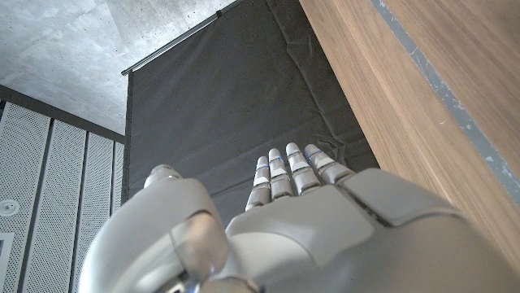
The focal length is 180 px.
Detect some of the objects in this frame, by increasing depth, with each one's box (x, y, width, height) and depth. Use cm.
wooden panel: [301, 0, 219, 270]; 31.3 cm
black fabric screen: [125, 0, 253, 225]; 67.3 cm
white perforated panel: [24, 120, 62, 173]; 94.8 cm
white perforated panel: [73, 133, 40, 159]; 126.0 cm
white perforated panel: [112, 142, 12, 71]; 153.6 cm

